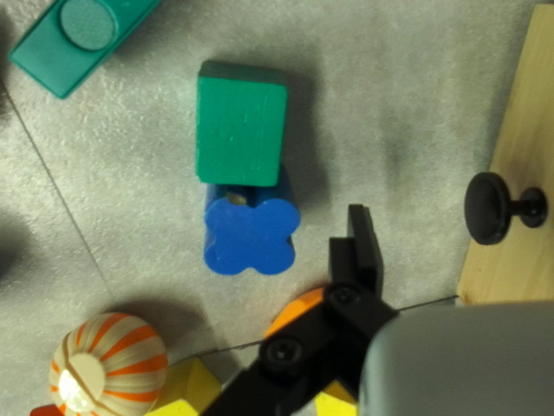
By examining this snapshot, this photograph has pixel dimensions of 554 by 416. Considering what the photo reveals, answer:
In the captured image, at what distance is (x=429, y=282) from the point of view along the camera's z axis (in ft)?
0.783

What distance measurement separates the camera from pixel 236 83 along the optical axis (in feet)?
0.470

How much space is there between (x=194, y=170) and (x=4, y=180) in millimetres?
79

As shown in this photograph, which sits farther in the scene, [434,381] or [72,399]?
[72,399]

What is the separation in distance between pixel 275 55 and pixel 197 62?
3.2cm

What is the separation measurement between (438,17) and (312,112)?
6.6 cm

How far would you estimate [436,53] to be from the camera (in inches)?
6.89

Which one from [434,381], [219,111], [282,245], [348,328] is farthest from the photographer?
[282,245]

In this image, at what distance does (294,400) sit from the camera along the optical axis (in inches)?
3.72

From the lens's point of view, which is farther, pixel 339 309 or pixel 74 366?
pixel 74 366

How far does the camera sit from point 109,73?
0.169 meters

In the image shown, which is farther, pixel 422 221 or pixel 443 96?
pixel 422 221

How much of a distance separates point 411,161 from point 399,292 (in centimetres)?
8.5

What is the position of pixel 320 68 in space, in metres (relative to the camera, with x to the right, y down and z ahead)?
(0.019, -0.059, 0.174)

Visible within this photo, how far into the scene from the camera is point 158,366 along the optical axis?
0.674 ft

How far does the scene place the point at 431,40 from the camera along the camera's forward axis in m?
0.172

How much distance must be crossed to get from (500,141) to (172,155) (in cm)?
15.2

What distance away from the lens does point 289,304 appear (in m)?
0.235

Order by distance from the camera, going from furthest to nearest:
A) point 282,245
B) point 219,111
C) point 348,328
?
1. point 282,245
2. point 219,111
3. point 348,328

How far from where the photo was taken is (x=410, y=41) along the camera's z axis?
0.563ft

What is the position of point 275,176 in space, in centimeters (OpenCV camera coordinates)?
(0.0, -1.2, 16.1)

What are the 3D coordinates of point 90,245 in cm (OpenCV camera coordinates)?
(-8.9, 1.8, 20.6)

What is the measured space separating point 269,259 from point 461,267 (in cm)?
13.0
